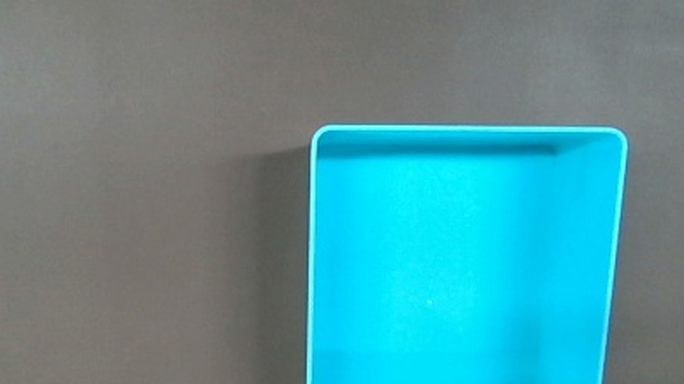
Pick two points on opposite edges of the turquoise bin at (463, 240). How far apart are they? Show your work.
Physical size ≈ 24.4 cm
Edges: (309, 316), (607, 322)
Size in the image = √((607 - 309)² + (322 - 316)²) = 298 px
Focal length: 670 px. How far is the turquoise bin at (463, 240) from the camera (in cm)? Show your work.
Distance = focal length × physical size / size in the image = 670 × 24.4 / 298 = 54.9 cm
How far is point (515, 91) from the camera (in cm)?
57.3
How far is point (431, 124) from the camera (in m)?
0.579
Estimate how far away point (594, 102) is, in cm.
57.3
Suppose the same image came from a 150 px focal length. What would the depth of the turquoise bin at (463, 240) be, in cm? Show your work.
Distance = focal length × physical size / size in the image = 150 × 24.4 / 298 = 12.3 cm
